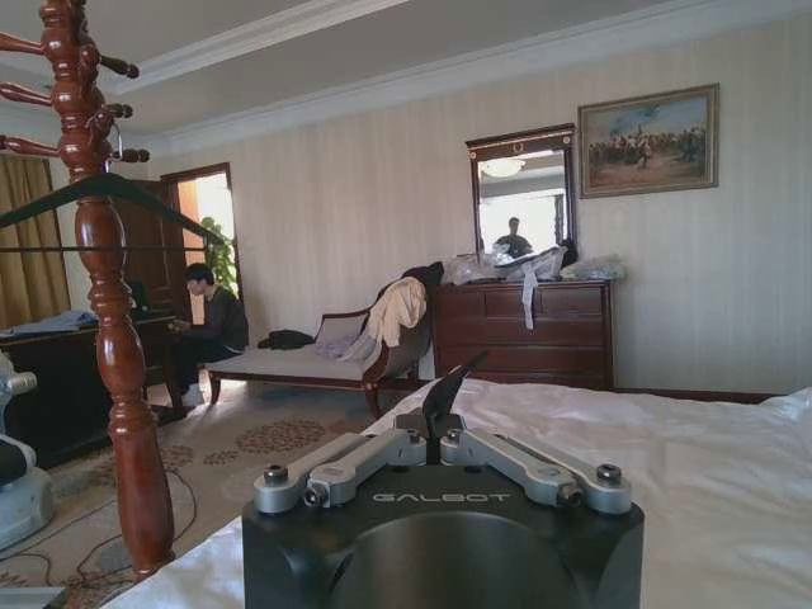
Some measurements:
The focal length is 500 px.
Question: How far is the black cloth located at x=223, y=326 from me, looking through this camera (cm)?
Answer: 403.0 cm.

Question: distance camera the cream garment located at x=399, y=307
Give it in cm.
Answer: 325.0 cm.

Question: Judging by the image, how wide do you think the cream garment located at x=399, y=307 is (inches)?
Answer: 11.7 in.

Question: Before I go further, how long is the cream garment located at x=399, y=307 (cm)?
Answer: 47.5 cm.

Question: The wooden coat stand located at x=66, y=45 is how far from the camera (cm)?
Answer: 88.3 cm.

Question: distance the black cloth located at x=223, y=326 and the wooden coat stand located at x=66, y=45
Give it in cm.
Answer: 331.6 cm.

